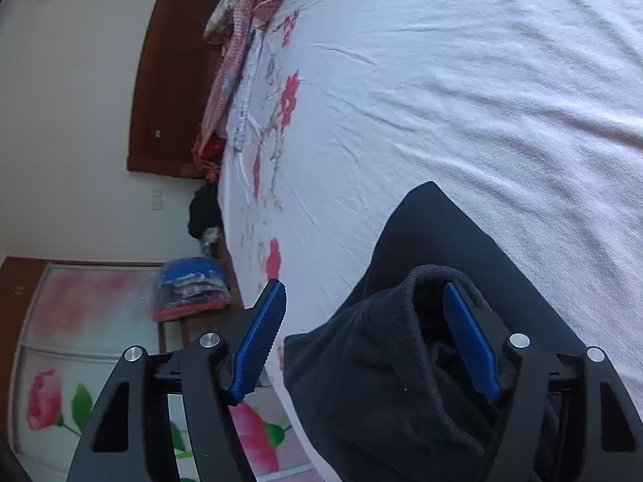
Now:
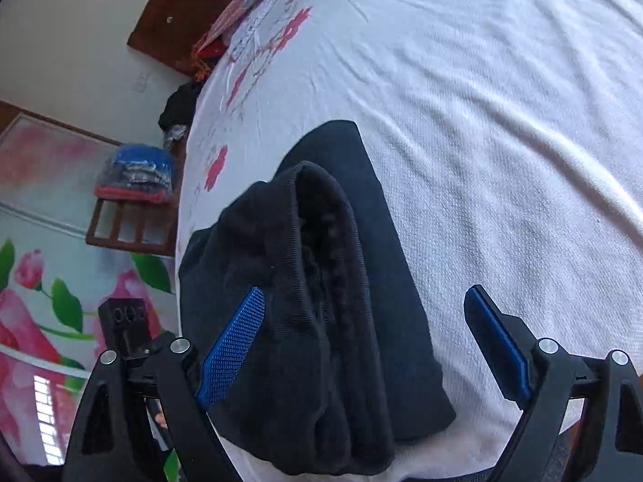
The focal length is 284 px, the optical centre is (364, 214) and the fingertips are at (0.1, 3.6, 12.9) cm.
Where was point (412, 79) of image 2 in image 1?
[465, 110]
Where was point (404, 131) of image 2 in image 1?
[487, 171]
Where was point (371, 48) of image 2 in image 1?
[397, 91]
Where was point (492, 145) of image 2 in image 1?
[586, 154]
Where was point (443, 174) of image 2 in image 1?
[549, 201]
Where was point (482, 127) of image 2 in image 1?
[568, 140]
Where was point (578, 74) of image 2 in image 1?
[624, 47]
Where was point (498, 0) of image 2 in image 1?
out of view
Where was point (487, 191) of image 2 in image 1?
[600, 203]
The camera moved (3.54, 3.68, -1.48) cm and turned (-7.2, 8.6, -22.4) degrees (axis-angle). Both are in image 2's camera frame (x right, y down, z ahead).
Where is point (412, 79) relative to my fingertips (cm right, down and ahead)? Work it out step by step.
Match in image 1: (465, 110)
Lens distortion: too large to triangulate
Depth by eye ≈ 20.3 cm
Right of the camera ≈ 3.8 cm
Down from the camera ≈ -10.7 cm
Offset = (right, down, depth) - fingertips = (3.8, -10.7, 20.3) - (0.1, 3.6, 12.9) = (3.7, -14.3, 7.4) cm
Between the fingers? no
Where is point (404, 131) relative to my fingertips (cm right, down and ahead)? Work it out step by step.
Match in image 1: (487, 171)
Lens distortion: too large to triangulate
Depth by eye ≈ 19.6 cm
Right of the camera ≈ 2.9 cm
Down from the camera ≈ -5.9 cm
Offset = (right, down, depth) - fingertips = (2.9, -5.9, 19.6) - (0.1, 3.6, 12.9) = (2.8, -9.5, 6.7) cm
Between the fingers? no
